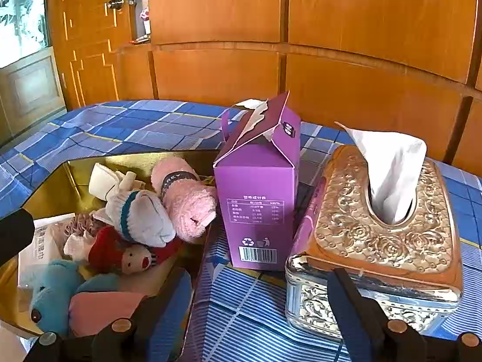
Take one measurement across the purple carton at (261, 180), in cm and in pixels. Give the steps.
Physical span: about 6.1 cm
Edge pixels: (214, 177), (298, 183)
Apparent span = sqrt((298 - 214)^2 + (183 - 177)^2) = 84 px
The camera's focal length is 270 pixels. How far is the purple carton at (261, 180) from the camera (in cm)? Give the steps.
Distance = focal length * physical span / apparent span = 270 * 6.1 / 84 = 19.6 cm
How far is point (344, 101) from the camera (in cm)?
49.9
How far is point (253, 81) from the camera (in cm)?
56.2
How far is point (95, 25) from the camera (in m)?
1.06
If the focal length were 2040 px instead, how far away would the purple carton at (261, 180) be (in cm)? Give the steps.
Distance = focal length * physical span / apparent span = 2040 * 6.1 / 84 = 148.1 cm
